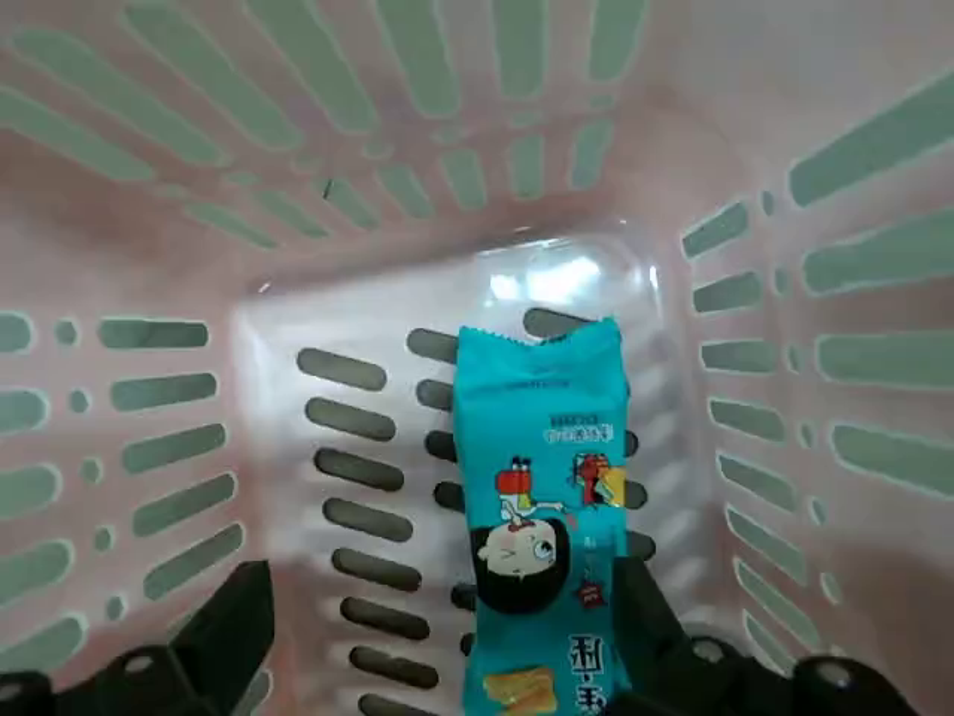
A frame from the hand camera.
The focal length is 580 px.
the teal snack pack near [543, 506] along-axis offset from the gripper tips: 11 millimeters.
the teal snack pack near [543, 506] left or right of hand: Right.
